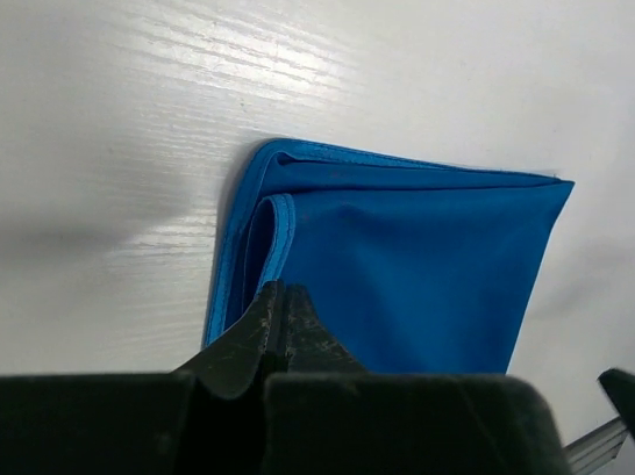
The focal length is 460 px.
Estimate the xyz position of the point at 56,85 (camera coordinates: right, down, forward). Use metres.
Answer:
(-0.076, -0.044, 0.129)

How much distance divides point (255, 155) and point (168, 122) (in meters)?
0.03

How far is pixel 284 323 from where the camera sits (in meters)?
0.10

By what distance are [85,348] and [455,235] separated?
0.20m

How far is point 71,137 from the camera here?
0.448 ft

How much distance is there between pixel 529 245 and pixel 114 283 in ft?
0.87

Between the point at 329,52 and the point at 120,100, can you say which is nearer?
the point at 120,100

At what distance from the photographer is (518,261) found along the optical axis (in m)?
0.31

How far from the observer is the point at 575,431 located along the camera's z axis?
58.6 cm

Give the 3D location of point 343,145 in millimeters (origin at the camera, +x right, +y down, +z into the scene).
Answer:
(11, -40, 200)

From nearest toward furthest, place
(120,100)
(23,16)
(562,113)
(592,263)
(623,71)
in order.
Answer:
(23,16), (120,100), (562,113), (623,71), (592,263)

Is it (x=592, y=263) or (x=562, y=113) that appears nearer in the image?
(x=562, y=113)

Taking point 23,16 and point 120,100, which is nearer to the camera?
point 23,16

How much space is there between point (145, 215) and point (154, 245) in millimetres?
12

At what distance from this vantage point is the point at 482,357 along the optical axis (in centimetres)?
33.3

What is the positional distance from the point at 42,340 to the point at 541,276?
0.34 metres

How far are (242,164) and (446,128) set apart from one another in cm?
11.5

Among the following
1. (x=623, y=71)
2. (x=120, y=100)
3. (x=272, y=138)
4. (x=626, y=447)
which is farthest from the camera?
(x=626, y=447)

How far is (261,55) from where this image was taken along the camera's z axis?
0.534 ft

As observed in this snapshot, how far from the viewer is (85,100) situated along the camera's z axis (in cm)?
13.5

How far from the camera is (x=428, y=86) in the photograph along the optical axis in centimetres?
21.7

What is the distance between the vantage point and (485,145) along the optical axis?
260mm

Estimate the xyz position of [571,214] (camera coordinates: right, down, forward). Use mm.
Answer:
(194, -18, 352)
